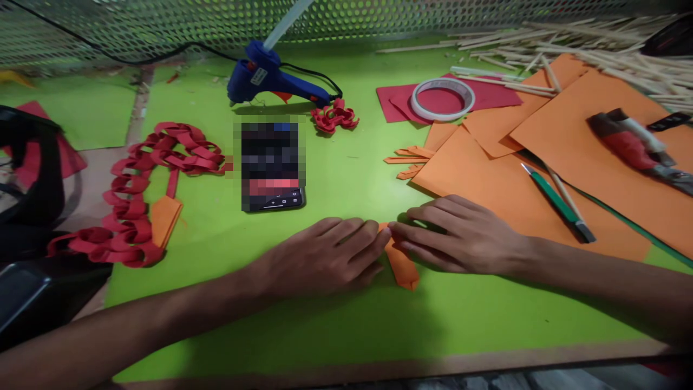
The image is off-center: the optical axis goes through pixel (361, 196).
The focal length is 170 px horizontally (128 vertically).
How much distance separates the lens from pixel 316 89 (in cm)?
23.5

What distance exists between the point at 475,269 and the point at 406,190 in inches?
5.24

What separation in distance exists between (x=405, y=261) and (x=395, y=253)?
0.016m

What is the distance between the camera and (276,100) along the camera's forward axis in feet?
0.844

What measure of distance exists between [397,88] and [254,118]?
22.7 centimetres

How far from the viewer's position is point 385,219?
221 millimetres

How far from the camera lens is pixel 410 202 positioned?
227 mm

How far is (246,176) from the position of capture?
0.301 meters

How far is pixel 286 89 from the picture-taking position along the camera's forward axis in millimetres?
222

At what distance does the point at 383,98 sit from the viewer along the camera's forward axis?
0.866 ft

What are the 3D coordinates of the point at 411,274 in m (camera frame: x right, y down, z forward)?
(0.058, 0.120, 0.199)

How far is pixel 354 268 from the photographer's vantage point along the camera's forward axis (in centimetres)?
15.9

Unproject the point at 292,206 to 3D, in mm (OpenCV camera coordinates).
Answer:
(-87, 16, 218)

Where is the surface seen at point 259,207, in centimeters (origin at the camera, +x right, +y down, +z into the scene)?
(-12.8, 1.8, 21.7)

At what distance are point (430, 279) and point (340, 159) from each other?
233mm

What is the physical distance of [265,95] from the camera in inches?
10.36

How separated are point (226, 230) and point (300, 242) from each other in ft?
0.425

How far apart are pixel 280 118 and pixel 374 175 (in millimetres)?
177
